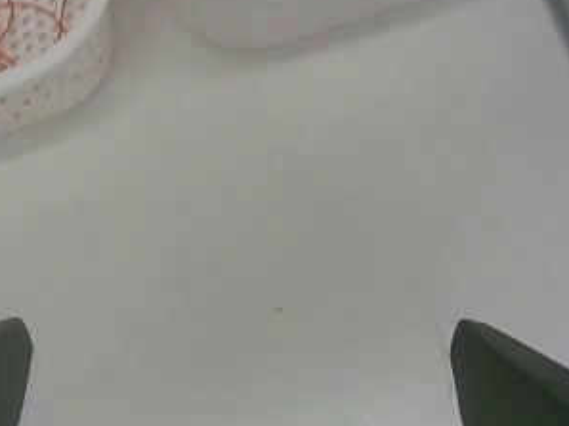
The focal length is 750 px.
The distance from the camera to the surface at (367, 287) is 44.1 cm.
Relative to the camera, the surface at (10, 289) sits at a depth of 45.8 cm.
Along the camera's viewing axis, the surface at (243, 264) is 45.3 cm out.
